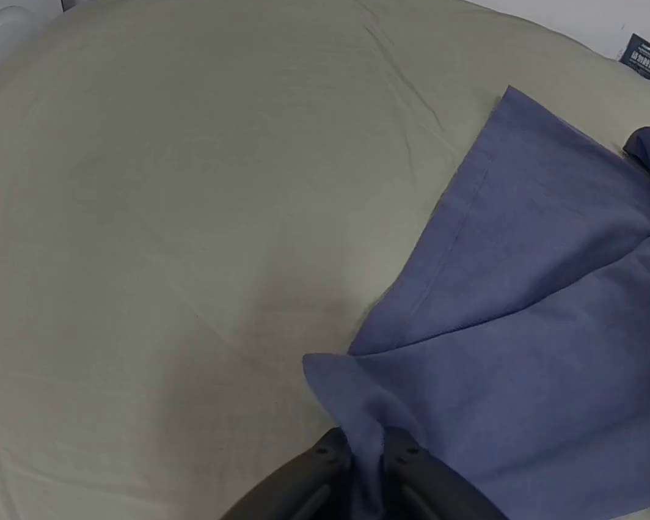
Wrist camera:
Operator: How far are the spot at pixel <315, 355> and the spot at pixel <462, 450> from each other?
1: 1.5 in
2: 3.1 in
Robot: 2
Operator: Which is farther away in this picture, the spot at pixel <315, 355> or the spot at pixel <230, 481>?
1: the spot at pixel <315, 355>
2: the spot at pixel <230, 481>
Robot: 1
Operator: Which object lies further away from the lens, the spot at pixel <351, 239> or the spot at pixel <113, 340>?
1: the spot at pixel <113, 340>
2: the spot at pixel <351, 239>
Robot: 2
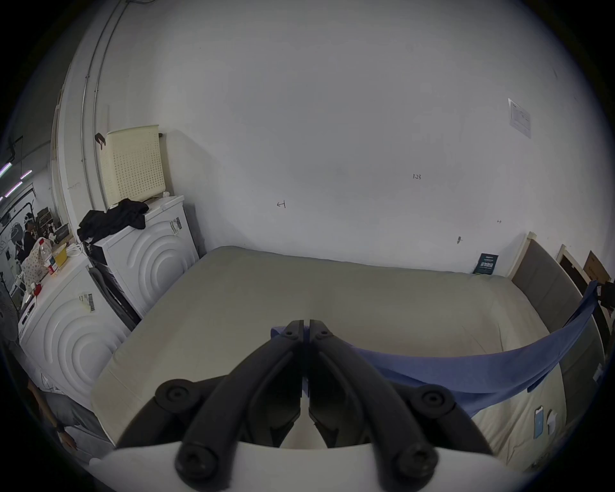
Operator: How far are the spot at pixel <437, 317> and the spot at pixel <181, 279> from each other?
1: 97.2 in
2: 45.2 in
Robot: 2
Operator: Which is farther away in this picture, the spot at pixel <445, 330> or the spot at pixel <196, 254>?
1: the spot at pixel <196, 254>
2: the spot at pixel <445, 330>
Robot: 1
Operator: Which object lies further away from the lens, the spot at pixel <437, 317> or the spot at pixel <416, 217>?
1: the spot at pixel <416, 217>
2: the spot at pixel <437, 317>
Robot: 1
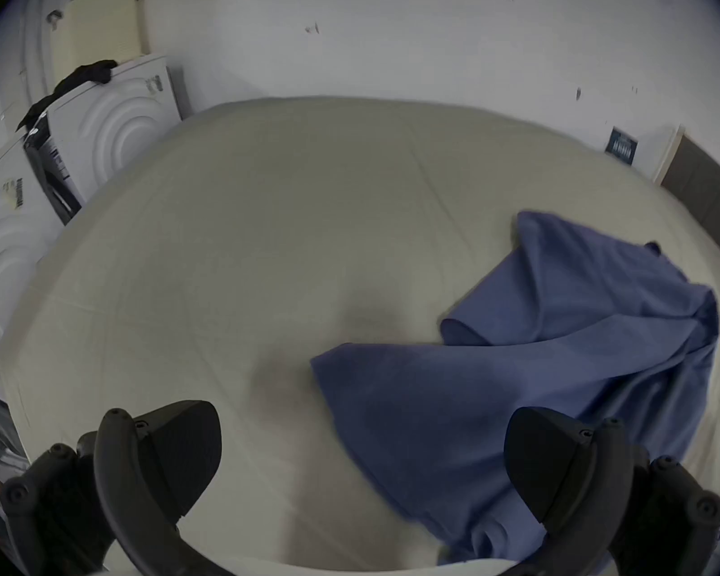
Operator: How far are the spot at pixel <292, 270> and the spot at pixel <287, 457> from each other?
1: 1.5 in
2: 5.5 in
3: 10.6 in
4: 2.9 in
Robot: 2
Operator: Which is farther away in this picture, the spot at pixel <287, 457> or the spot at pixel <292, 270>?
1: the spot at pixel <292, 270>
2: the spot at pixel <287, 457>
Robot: 1
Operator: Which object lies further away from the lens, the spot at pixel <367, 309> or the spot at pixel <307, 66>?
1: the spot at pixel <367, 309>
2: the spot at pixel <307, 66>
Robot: 2
